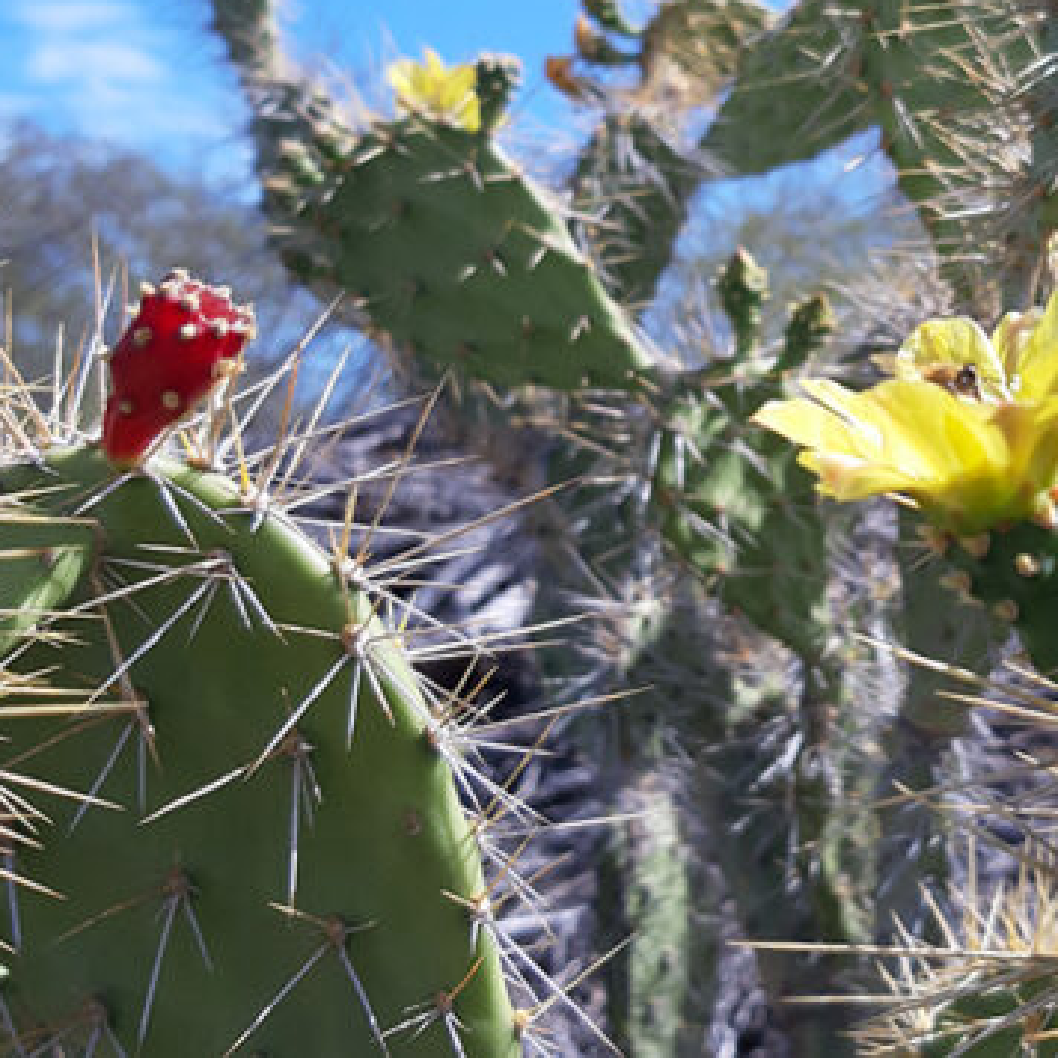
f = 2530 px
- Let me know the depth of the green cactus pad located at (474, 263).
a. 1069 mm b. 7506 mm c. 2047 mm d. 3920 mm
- a.
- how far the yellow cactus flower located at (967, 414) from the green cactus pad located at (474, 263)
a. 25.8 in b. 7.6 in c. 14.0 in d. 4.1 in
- a.
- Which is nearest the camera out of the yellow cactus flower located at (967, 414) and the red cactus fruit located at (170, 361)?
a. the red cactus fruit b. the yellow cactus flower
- b.
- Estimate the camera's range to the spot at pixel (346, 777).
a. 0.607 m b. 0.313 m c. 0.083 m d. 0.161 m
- a.
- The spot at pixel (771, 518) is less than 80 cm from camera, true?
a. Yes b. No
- b.
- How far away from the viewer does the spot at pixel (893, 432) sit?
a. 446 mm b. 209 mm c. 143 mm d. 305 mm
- a.
